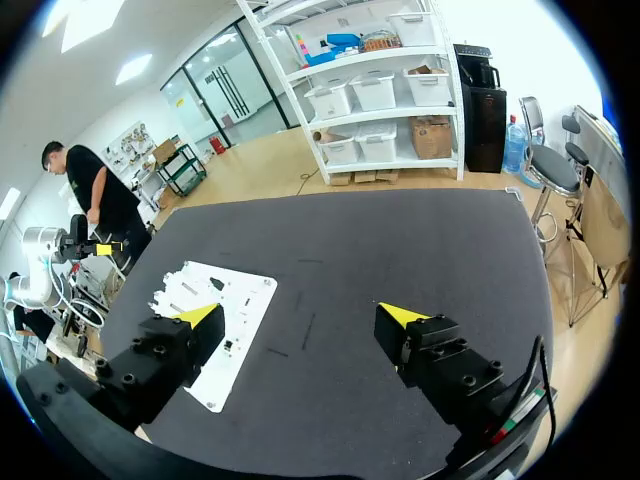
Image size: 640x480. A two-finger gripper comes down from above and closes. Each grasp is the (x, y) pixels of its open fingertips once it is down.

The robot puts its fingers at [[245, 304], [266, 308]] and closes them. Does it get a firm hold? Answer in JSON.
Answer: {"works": true}

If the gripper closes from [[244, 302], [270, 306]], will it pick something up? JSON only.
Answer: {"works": true}

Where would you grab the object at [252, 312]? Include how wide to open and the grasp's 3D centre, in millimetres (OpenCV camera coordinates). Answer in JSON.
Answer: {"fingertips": [[251, 329], [263, 284]], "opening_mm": 81, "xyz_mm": [-82, 118, 324]}

